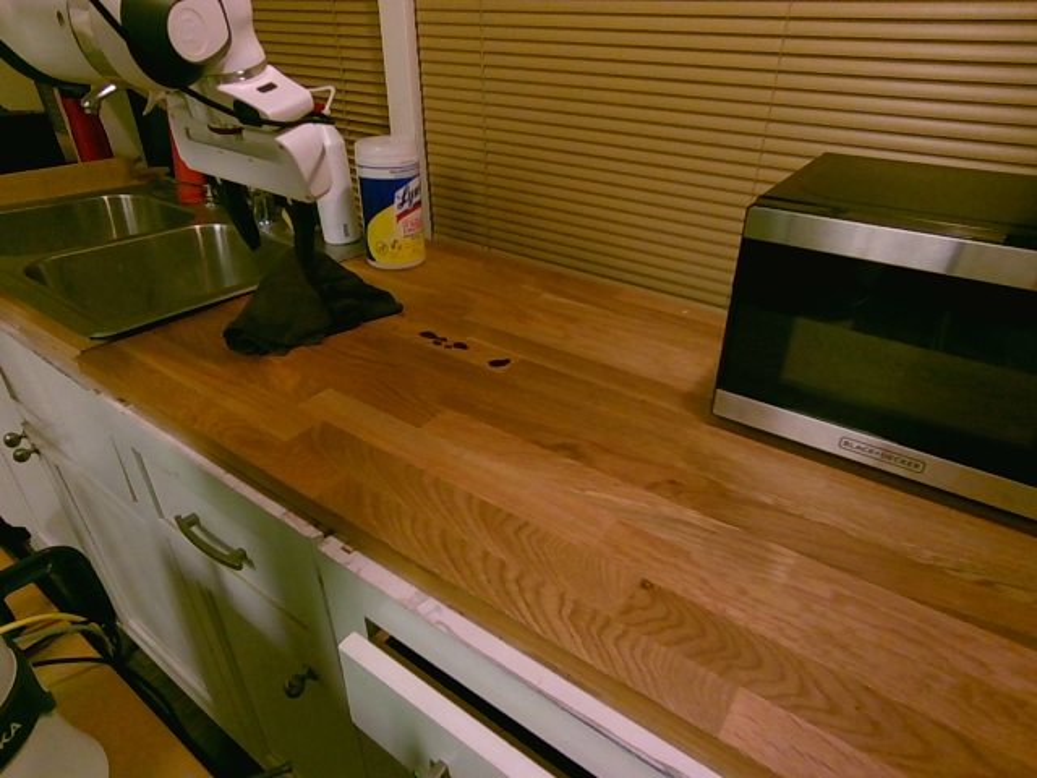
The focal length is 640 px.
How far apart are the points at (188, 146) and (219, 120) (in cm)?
11.0
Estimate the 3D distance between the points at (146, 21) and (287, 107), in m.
0.143
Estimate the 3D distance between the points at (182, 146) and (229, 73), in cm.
15.5
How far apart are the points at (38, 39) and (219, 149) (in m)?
0.191
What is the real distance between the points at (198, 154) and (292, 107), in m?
0.164
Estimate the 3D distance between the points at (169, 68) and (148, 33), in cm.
2.9
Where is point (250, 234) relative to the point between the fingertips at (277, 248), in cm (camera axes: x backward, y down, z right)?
-0.5, -1.9, -3.6
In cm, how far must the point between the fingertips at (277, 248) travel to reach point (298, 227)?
7.4
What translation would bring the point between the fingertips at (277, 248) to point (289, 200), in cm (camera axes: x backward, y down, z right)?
8.4, -3.5, 4.4
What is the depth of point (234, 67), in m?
0.612
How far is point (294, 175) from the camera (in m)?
0.663
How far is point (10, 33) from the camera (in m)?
0.515
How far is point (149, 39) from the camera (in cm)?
50.4
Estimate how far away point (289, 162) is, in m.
0.653
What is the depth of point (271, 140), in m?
0.641
